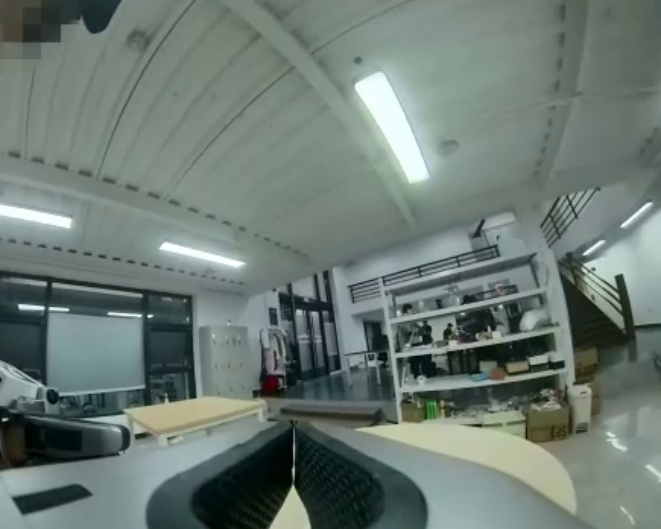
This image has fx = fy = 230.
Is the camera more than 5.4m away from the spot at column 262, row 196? no
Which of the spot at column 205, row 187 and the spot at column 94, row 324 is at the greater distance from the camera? spot at column 94, row 324
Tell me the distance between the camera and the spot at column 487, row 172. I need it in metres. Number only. 2.62
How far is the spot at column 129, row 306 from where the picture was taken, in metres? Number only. 3.16
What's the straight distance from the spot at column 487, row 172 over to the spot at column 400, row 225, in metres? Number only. 1.43
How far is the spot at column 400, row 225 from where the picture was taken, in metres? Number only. 3.64
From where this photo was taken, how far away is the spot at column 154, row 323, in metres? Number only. 3.43
